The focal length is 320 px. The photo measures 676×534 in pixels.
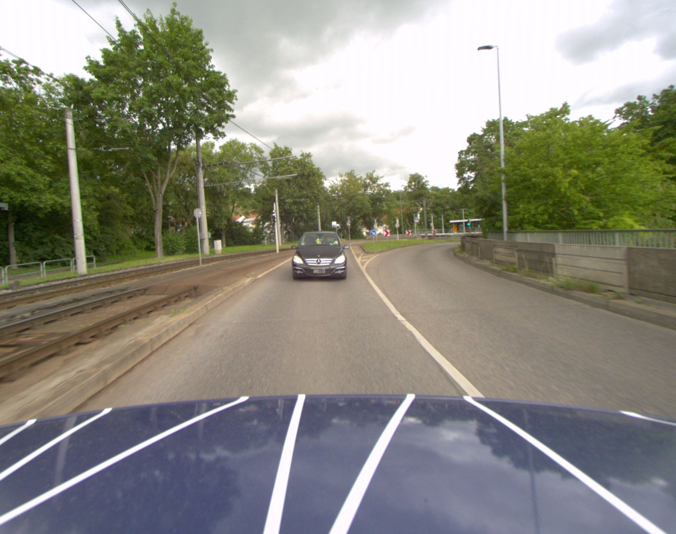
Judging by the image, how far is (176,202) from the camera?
102 ft

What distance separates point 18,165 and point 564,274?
79.5 ft

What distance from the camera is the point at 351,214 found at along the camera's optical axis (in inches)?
2687

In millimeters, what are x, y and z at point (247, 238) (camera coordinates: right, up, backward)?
(-13543, 4230, -46380)

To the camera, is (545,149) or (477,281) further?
(545,149)

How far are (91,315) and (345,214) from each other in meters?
57.2

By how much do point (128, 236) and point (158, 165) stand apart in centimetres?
841

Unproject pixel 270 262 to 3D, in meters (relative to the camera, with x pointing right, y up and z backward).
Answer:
(-3.62, 0.24, -16.62)

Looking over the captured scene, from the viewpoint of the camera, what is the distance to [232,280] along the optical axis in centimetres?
1061

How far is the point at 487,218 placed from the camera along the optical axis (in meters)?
25.9

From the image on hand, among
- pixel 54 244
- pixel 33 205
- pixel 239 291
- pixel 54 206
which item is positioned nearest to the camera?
pixel 239 291

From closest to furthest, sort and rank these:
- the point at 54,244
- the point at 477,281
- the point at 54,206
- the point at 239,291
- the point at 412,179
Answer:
the point at 239,291 → the point at 477,281 → the point at 54,206 → the point at 54,244 → the point at 412,179

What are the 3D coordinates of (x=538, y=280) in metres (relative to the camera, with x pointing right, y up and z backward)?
(5.38, -0.30, -9.59)

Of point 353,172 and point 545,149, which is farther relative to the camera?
point 353,172

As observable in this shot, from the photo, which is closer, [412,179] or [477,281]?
[477,281]

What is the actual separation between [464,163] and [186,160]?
1069 inches

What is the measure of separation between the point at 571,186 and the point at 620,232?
2.75 m

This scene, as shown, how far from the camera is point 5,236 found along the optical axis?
17.4 m

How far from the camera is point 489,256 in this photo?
1366 centimetres

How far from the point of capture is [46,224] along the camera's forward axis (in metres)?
19.0

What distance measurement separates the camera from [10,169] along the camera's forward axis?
14170mm

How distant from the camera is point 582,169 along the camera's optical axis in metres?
14.4

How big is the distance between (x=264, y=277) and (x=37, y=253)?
17.3m
